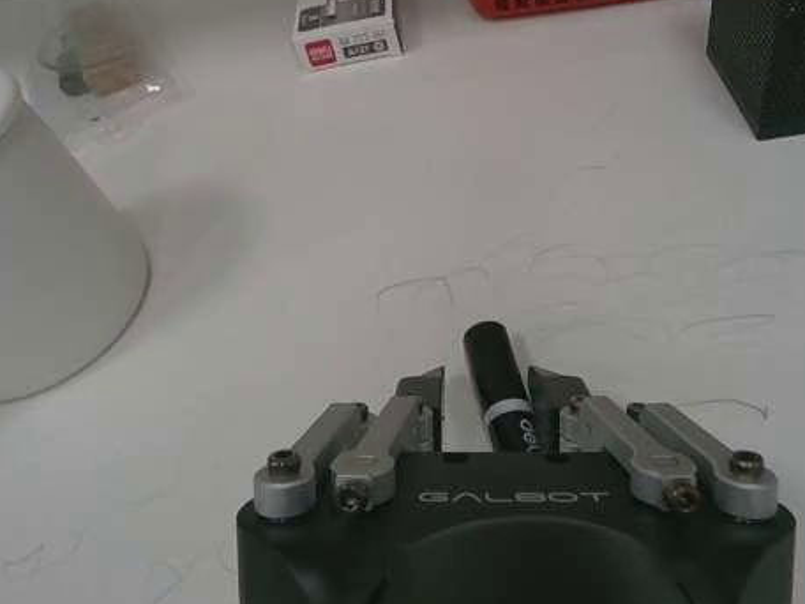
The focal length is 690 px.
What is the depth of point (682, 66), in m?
0.337
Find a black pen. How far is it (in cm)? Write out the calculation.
Pixel: (502, 392)
Endpoints: (478, 396), (523, 383)
Span in pixels = √((523 − 478)² + (396 − 383)²) = 47 px
True span ≈ 1.4 cm
Depth = focal length × true span ÷ span in pixels = 690 × 1.4 ÷ 47 = 20.6 cm
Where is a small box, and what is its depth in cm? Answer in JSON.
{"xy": [345, 9], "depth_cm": 39.0}
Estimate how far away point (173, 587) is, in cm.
20.4
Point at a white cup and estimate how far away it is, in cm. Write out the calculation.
Pixel: (23, 269)
Endpoints: (23, 103), (23, 394)
Span in pixels = 394 − 103 = 291 px
True span ≈ 10.8 cm
Depth = focal length × true span ÷ span in pixels = 690 × 10.8 ÷ 291 = 25.6 cm
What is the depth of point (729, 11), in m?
0.300
